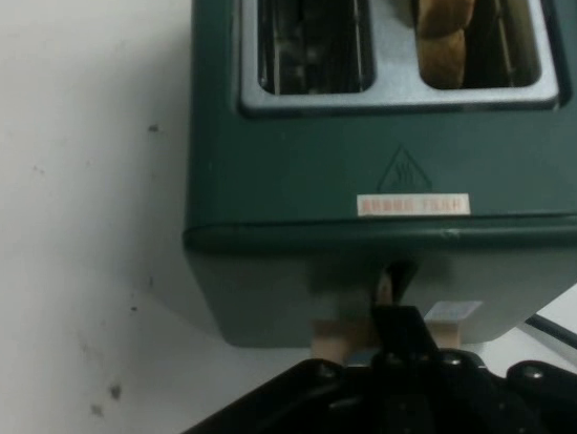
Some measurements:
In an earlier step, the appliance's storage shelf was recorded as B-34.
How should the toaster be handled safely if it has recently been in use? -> Avoid touching the metal around the slots.
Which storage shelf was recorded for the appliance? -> The recorded storage shelf was B-34.
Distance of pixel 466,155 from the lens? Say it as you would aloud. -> seven inches
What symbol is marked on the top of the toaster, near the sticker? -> A triangle containing wavy lines.
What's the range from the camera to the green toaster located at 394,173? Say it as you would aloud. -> seven inches
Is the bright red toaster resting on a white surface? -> The toaster is dark green, not red.
